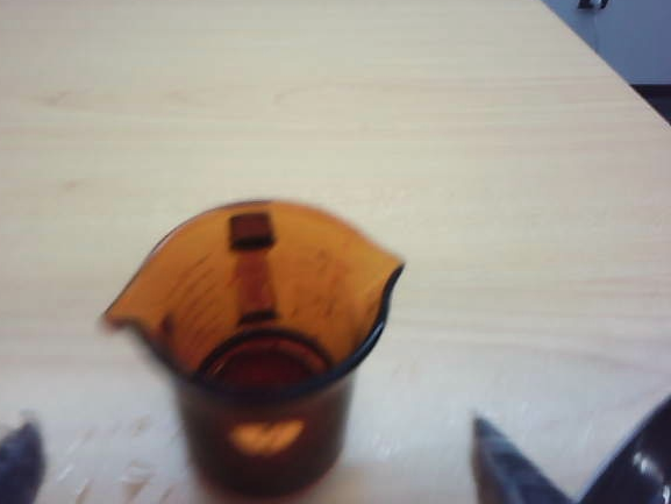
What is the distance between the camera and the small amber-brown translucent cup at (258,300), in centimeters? 16.3
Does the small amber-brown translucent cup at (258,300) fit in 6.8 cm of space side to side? Yes
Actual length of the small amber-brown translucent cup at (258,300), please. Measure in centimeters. 7.7
